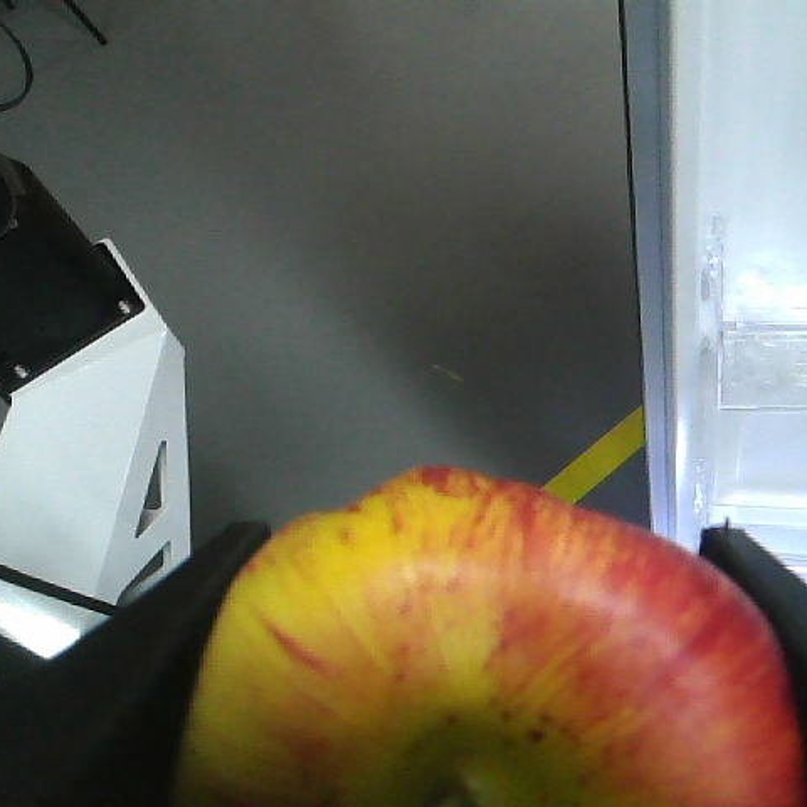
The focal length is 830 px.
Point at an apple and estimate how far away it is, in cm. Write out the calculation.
Pixel: (463, 638)
Edges: (212, 637), (772, 637)
Size in pixels = 772 - 212 = 560 px
Actual size ~ 5.7 cm
Distance = focal length * actual size / size in pixels = 830 * 5.7 / 560 = 8.4 cm
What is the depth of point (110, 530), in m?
0.470
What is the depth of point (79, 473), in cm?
49.0
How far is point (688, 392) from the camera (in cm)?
55.0
